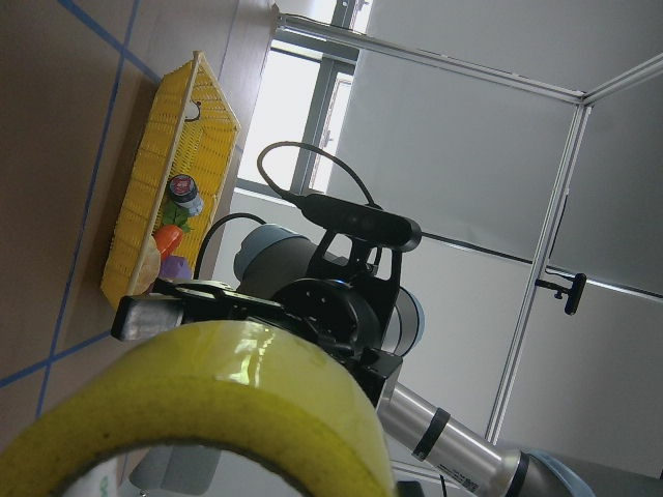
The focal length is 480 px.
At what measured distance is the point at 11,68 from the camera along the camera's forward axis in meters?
0.411

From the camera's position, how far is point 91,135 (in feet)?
1.853

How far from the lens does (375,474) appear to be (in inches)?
4.39

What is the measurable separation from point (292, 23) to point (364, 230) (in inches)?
47.27

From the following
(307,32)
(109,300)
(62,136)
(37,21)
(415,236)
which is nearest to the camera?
(415,236)

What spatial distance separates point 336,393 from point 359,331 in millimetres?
178

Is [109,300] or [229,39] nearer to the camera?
[109,300]

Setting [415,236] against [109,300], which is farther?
[109,300]

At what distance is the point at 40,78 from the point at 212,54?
1.636ft

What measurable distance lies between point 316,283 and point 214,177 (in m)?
0.666

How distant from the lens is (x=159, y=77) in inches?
27.56

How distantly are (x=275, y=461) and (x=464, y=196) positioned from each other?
2684mm

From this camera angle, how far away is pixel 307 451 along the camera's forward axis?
4.25 inches

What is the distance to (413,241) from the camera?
32.8 centimetres

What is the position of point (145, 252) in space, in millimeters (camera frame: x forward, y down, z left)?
(657, 2, 254)

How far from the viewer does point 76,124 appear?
52.9cm

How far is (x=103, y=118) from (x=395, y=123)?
7.328ft

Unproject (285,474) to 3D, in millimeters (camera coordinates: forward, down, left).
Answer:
(109, 51, 10)

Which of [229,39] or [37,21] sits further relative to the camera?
[229,39]

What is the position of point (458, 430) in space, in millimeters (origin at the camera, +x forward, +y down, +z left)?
(681, 255, -180)

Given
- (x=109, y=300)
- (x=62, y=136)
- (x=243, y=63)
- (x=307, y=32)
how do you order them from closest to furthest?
(x=62, y=136)
(x=109, y=300)
(x=243, y=63)
(x=307, y=32)

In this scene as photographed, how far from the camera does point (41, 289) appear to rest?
547mm

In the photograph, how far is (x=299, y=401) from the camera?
0.115 m
